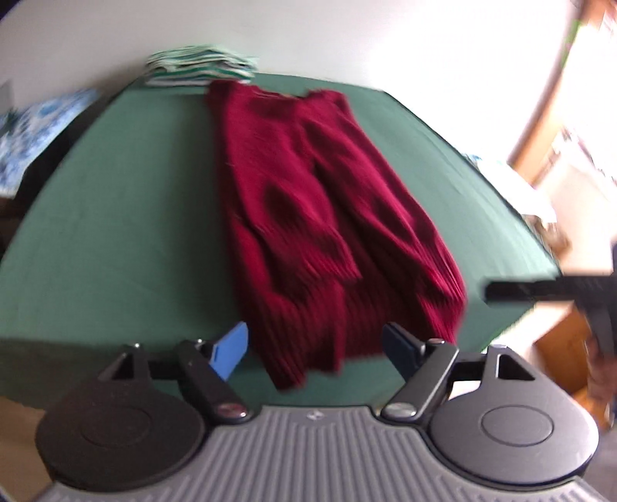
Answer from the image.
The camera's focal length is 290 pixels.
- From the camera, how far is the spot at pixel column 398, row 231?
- roughly 25.8 cm
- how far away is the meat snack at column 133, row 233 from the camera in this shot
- not visible
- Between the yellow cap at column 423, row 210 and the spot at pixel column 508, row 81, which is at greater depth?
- not in the image
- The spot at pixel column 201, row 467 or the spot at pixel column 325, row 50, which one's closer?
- the spot at pixel column 201, row 467
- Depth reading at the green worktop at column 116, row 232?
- roughly 21.7 cm
